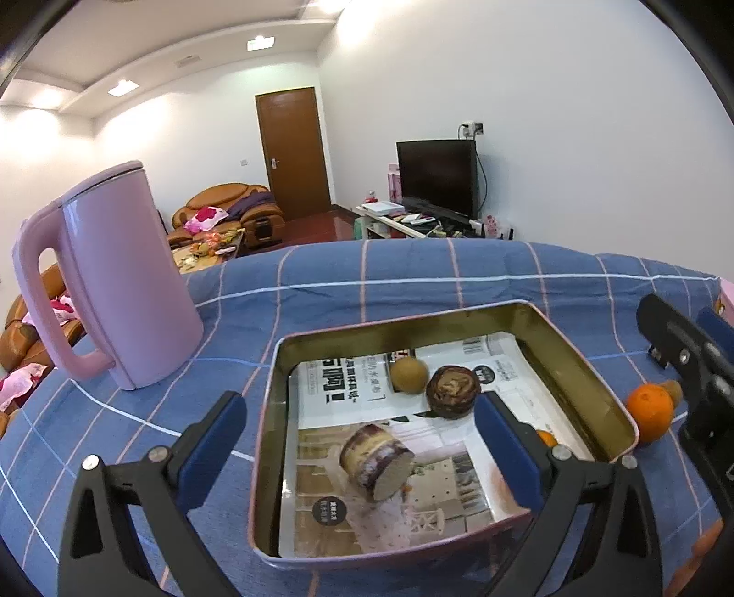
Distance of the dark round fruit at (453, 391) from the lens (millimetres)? 165mm
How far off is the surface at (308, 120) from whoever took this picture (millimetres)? 3371mm
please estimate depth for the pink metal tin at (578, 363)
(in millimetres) 141mm
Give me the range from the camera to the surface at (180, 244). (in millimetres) 2535mm
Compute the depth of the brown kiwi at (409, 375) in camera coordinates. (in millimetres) 191mm
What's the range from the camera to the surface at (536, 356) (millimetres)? 194mm
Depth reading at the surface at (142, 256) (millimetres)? 203mm
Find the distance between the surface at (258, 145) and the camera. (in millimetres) 3283mm
